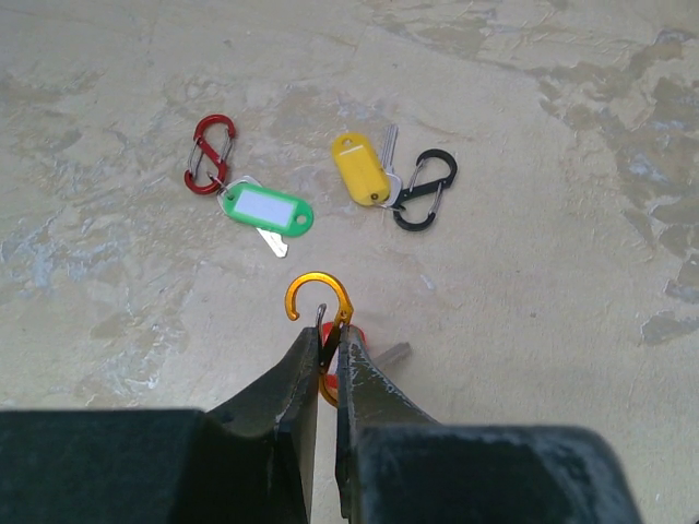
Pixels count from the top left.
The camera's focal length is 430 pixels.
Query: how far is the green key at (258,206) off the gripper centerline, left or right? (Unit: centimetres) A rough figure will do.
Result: Left by 4 centimetres
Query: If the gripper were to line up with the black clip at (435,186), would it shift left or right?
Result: Right
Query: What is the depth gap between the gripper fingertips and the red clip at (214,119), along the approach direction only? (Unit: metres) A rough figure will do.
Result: 0.15 metres
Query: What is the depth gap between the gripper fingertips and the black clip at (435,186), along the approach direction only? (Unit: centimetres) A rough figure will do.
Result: 10 centimetres
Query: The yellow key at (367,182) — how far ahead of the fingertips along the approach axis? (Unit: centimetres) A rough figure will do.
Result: 10 centimetres
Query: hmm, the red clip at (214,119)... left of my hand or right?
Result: Left
